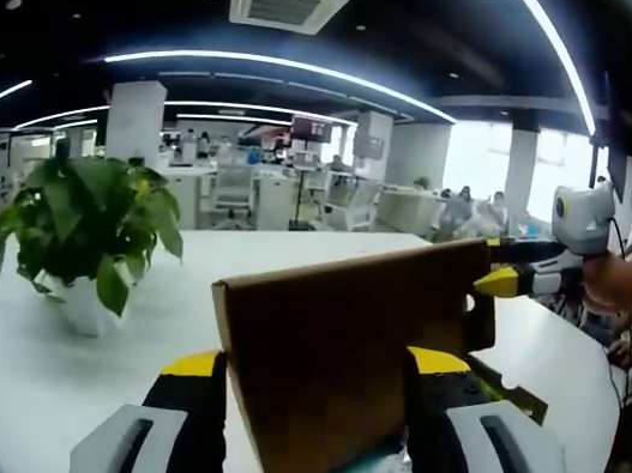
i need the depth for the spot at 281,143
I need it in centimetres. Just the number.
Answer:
559.9
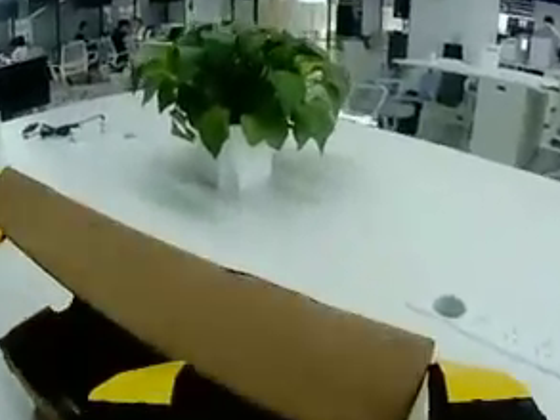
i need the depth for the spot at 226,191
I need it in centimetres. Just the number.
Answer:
73.3
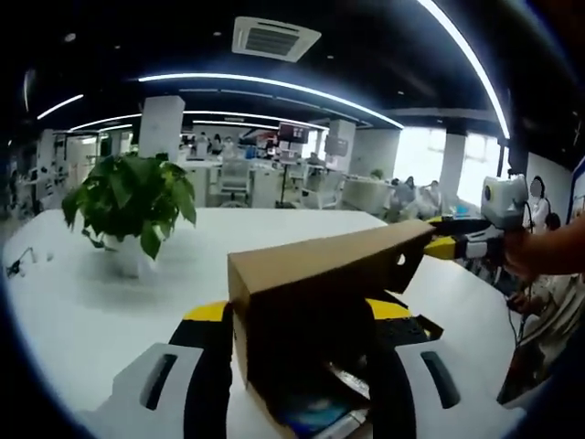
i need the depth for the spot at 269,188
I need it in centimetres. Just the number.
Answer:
311.0
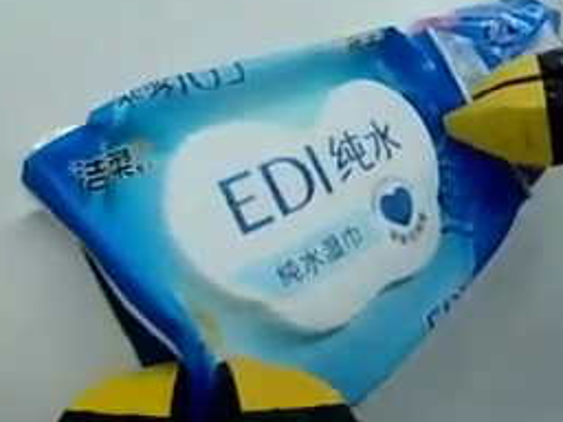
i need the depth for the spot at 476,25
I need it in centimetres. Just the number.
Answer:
20.4
